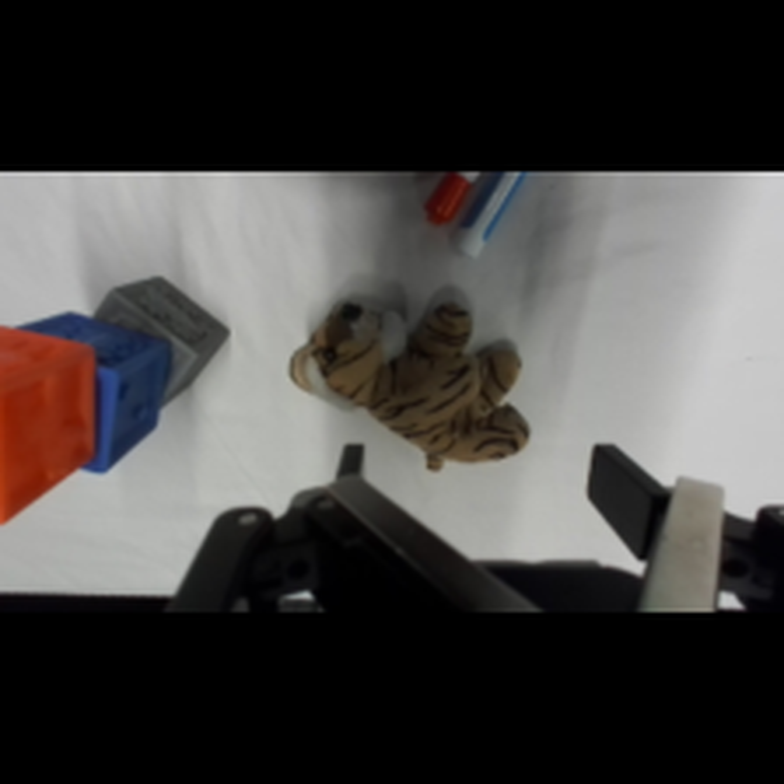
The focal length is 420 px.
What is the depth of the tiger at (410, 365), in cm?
25.3
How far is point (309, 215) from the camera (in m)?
0.258
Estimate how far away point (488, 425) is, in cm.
26.1
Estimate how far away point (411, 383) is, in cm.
25.1
